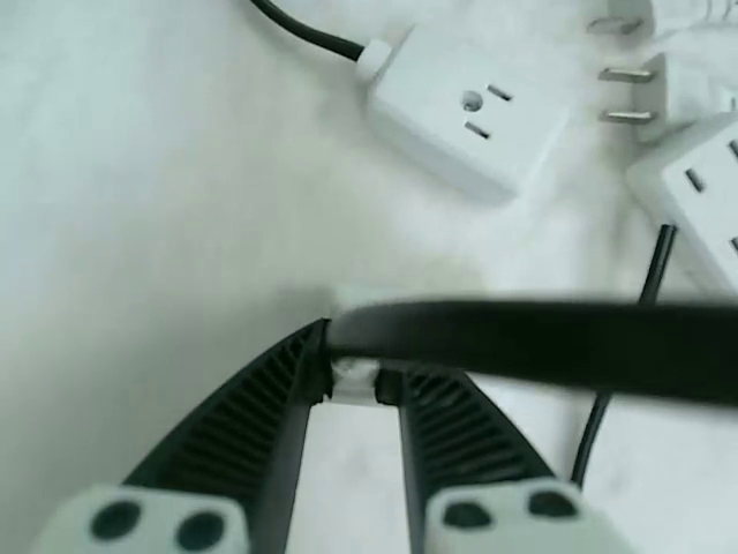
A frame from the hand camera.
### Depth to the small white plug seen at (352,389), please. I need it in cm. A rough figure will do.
about 13 centimetres

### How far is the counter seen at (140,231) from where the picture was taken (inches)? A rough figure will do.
about 6 inches

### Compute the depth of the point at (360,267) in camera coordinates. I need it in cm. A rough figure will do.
about 15 centimetres

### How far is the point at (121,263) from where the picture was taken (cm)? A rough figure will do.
about 14 centimetres

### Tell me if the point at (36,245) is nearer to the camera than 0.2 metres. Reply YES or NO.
YES

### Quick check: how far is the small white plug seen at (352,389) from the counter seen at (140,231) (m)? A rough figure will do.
about 0.07 metres

